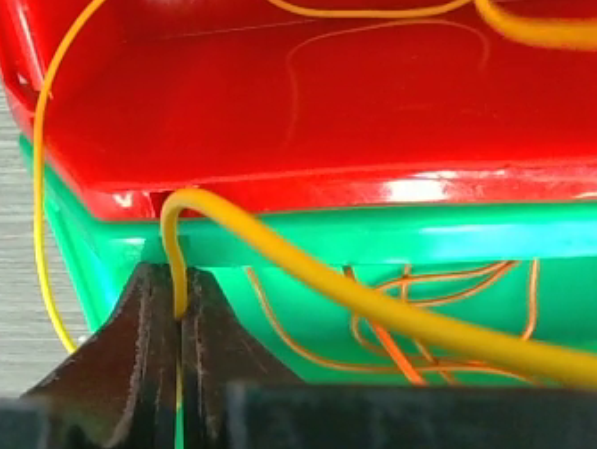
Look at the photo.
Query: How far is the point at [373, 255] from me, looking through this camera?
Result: About 14.1 cm
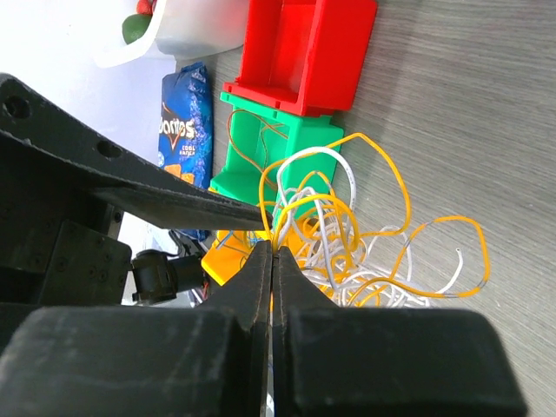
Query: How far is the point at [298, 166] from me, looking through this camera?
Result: About 33.1 cm
